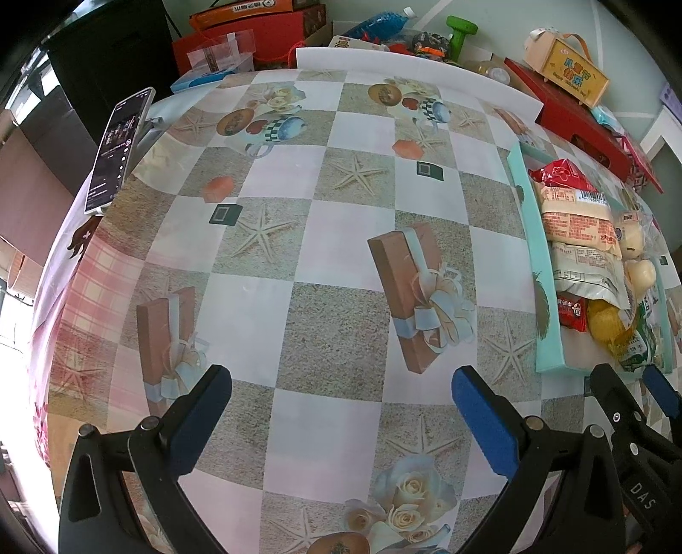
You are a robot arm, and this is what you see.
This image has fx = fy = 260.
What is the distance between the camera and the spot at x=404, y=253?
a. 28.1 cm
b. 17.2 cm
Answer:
b
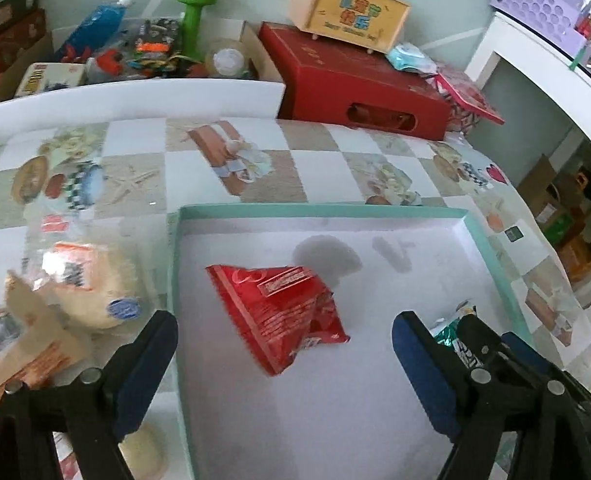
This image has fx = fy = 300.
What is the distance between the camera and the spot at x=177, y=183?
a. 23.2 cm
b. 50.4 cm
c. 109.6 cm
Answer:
a
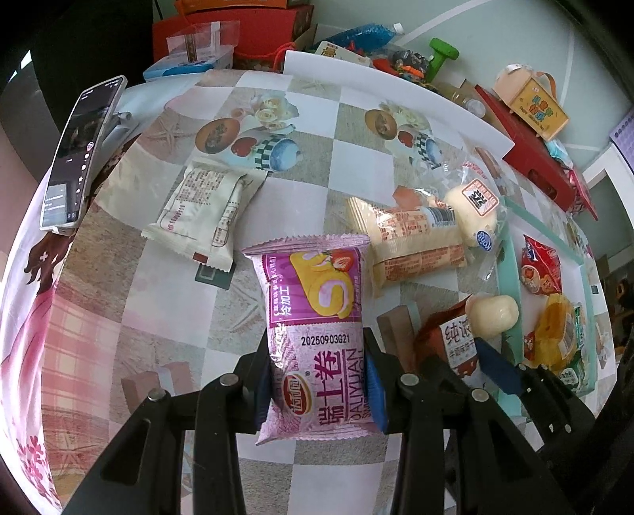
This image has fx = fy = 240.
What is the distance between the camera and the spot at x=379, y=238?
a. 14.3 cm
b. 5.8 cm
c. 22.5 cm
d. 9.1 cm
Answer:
a
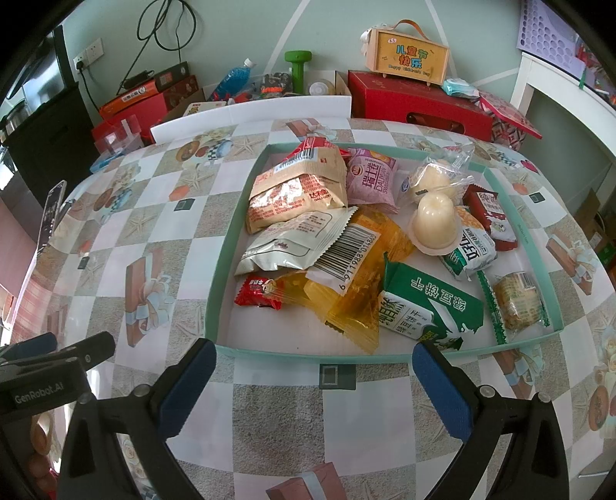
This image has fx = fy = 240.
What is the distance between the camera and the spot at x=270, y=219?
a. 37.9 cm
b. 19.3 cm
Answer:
b
